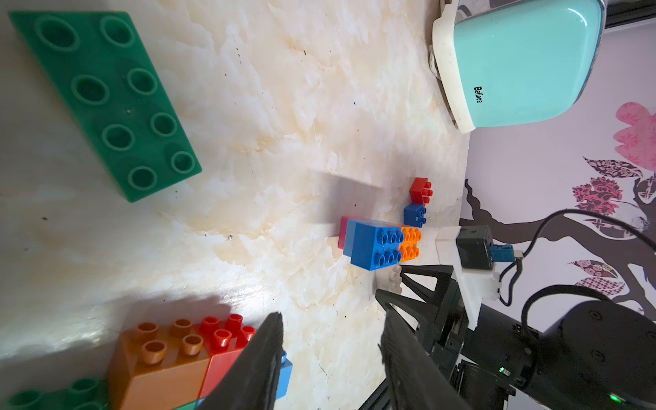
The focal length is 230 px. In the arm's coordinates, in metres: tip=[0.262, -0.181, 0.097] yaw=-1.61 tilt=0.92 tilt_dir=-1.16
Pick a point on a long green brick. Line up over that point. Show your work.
Long green brick: pixel (87, 47)
Where the gripper would land: (232, 270)
Gap right in the picture ~ -0.057 m
Gap up in the picture ~ 0.100 m
Picture right, in the arm's axes = (cos(yaw), sin(yaw)) = (cos(-1.61), sin(-1.61)) = (-0.039, -0.999)
Picture up, in the arm's axes = (-sin(yaw), cos(yaw)) = (0.999, -0.039)
Move = gap right * picture right + gap up * picture up = -0.057 * (-0.039, -0.999) + 0.100 * (0.999, -0.039) = (0.102, 0.053) m
Target = tip + move = (0.262, -0.181) + (0.102, 0.053) = (0.364, -0.128) m
Length of the move = sqrt(0.102**2 + 0.053**2) = 0.115 m
Lined up already (within 0.02 m)? 0.115 >= 0.02, so no
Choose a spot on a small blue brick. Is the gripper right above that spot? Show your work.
Small blue brick: pixel (415, 209)
Where the gripper would land: (232, 270)
Gap right in the picture ~ 0.272 m
Gap up in the picture ~ 0.003 m
Picture right, in the arm's axes = (cos(yaw), sin(yaw)) = (cos(-1.61), sin(-1.61)) = (-0.039, -0.999)
Picture up, in the arm's axes = (-sin(yaw), cos(yaw)) = (0.999, -0.039)
Move = gap right * picture right + gap up * picture up = 0.272 * (-0.039, -0.999) + 0.003 * (0.999, -0.039) = (-0.008, -0.272) m
Target = tip + move = (0.262, -0.181) + (-0.008, -0.272) = (0.254, -0.453) m
Length of the move = sqrt((-0.008)**2 + (-0.272)**2) = 0.272 m
Lined up (within 0.02 m)? 0.272 >= 0.02, so no
